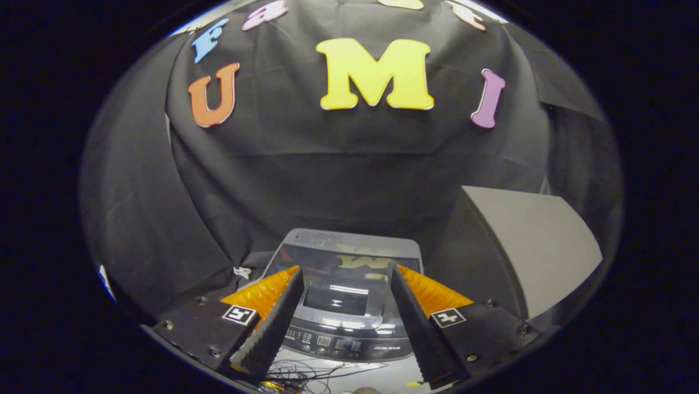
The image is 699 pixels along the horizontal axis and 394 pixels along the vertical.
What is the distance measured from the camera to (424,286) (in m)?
0.11

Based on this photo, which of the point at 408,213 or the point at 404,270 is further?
the point at 408,213

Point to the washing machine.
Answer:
(348, 310)

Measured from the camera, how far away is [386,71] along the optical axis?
447 mm

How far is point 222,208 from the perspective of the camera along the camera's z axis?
841 millimetres

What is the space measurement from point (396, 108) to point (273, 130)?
451 mm

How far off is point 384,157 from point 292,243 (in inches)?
17.80

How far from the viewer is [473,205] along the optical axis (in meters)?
0.27

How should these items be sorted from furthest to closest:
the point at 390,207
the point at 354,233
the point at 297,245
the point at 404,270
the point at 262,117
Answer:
the point at 354,233 > the point at 390,207 > the point at 262,117 > the point at 297,245 > the point at 404,270

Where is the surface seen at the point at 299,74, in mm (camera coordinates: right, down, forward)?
(-174, -480, 474)

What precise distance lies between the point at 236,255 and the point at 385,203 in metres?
1.03

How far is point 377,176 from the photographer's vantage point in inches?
27.27

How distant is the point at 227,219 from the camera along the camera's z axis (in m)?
0.88

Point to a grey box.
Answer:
(531, 247)

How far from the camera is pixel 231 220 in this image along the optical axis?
2.937 ft

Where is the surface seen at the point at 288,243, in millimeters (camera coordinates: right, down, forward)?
(-166, 145, 467)

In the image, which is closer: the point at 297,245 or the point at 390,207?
the point at 297,245

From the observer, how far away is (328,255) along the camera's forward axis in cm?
44.1

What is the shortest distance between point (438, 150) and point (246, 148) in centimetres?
76.0
